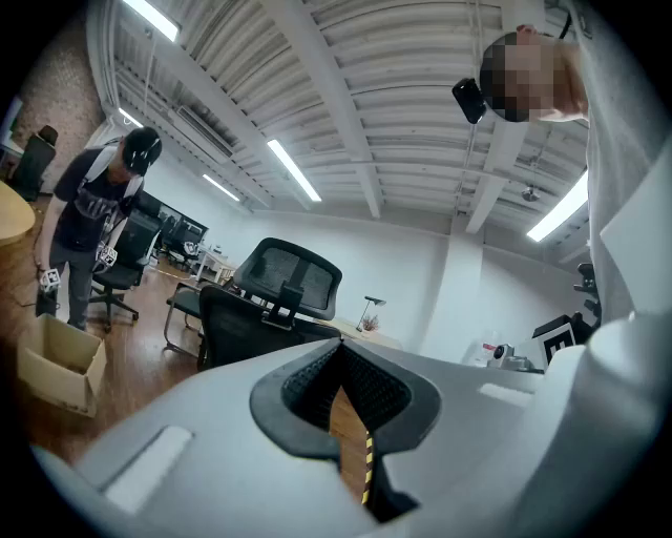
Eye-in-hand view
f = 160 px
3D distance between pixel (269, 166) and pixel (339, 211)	1.60m
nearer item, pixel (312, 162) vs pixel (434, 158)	pixel (434, 158)
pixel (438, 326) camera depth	1.86m
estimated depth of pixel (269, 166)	2.39m
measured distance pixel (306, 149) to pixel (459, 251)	2.78m
